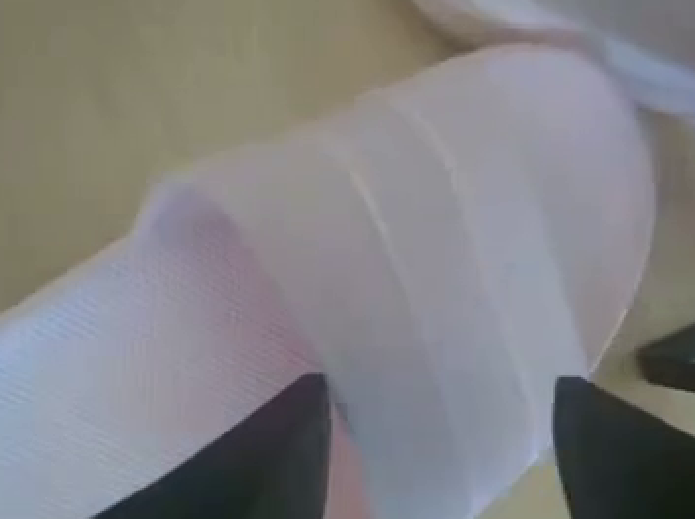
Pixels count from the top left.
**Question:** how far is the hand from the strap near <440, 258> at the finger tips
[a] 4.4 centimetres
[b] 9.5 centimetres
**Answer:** a

